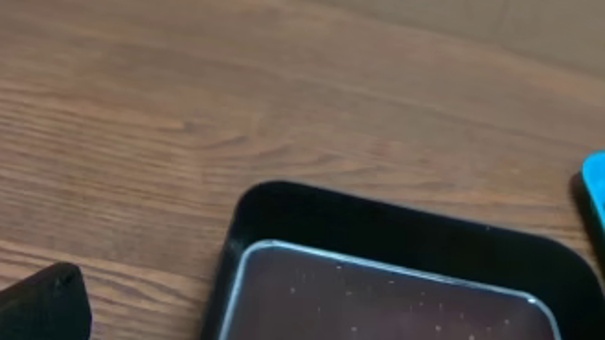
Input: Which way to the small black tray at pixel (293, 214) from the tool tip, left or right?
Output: left
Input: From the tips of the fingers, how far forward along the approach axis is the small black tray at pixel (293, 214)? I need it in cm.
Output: about 17.6 centimeters
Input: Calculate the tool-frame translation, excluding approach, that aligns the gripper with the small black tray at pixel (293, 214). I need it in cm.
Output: 4.3 centimeters to the left and 12.2 centimeters down
